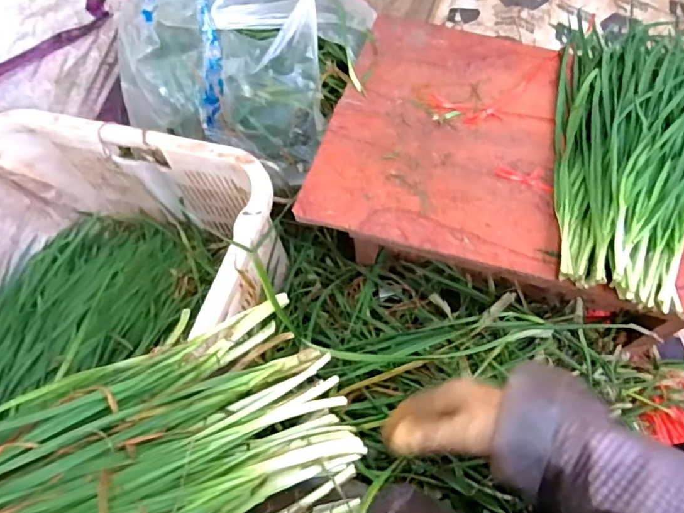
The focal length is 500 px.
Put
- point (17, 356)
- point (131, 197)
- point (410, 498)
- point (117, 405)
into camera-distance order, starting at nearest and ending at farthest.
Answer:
point (117, 405) < point (410, 498) < point (17, 356) < point (131, 197)

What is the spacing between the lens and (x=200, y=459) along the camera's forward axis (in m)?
0.357

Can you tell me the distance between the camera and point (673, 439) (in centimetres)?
72.8

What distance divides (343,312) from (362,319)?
4.5 centimetres

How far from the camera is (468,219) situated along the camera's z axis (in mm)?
602

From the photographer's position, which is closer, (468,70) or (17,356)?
(468,70)

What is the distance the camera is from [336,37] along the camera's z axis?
0.750m

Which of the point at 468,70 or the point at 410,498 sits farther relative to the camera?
the point at 468,70

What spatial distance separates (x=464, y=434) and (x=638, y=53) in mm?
590

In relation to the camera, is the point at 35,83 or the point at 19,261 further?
the point at 35,83

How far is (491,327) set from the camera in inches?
25.69

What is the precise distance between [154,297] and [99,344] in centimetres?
9.9

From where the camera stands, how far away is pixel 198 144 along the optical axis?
0.697 m

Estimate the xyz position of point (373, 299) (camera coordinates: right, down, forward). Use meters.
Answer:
(0.050, 0.062, 0.751)

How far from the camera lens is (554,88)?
659 mm

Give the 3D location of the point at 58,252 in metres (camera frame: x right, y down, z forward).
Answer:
(-0.451, -0.012, 0.886)

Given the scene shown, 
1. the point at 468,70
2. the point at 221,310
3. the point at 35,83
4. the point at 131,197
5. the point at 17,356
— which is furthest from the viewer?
the point at 35,83

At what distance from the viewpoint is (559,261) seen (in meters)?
0.553

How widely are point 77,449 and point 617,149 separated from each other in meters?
0.596

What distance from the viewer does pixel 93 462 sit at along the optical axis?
1.198 feet

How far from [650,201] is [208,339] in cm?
48.3

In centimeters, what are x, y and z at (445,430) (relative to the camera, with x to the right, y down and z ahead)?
(8.7, 14.2, 41.6)

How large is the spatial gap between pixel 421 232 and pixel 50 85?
847 millimetres
